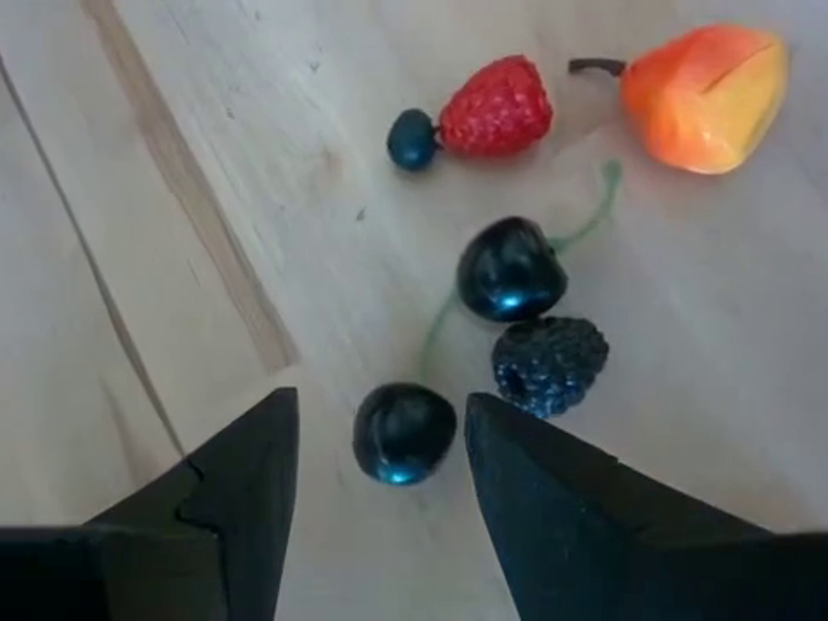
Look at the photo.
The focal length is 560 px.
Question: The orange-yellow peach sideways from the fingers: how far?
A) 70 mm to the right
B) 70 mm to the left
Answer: A

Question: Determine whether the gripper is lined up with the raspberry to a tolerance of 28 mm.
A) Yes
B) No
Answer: B

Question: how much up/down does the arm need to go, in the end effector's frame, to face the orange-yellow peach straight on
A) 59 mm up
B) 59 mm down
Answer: A

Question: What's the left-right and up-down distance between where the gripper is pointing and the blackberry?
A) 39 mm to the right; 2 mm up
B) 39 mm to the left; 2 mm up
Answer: A

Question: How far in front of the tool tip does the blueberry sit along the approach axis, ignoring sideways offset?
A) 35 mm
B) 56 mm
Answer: B

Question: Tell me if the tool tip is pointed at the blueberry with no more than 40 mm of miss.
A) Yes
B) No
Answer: B

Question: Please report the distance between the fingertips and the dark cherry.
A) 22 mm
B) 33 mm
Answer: A

